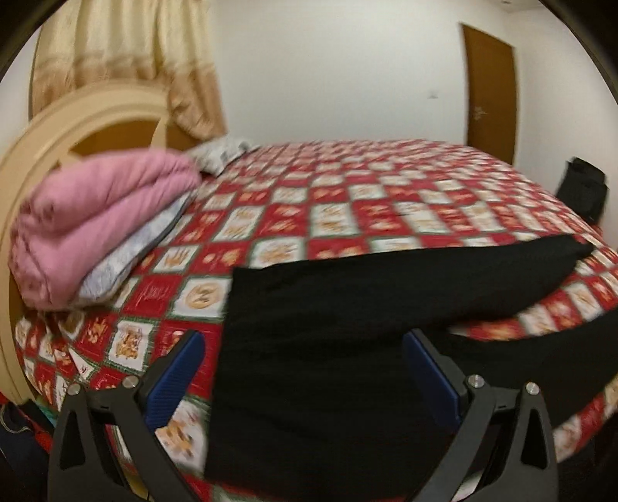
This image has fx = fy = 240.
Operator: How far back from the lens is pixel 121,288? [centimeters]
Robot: 33.9cm
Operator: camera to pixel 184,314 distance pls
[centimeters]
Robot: 28.3cm
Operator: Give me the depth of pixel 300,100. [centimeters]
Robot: 182.2cm
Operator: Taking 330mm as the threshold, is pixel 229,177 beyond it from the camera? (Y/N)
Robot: Y
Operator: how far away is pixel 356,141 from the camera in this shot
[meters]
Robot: 1.266m
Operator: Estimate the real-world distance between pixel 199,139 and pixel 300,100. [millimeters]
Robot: 1122mm
